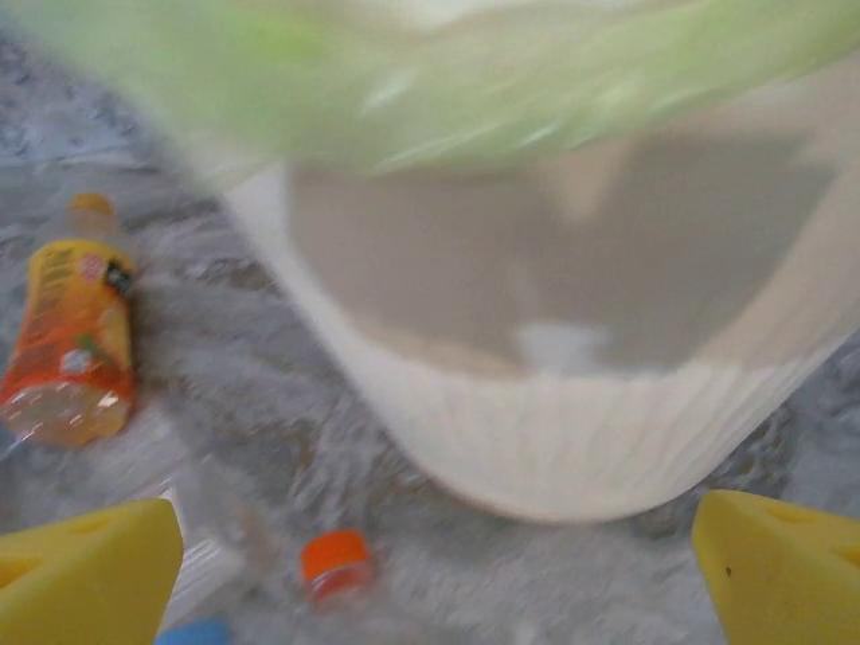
Question: Which side of the label are the jaws on in the picture, left or right?
Answer: Right

Question: In the photo, does the bottle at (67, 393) need to be moved right or left to come in line with the stationary gripper?
Answer: Right

